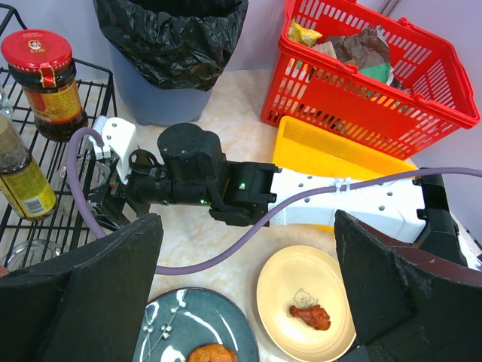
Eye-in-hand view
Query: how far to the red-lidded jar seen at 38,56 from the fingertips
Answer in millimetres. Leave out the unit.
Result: 319
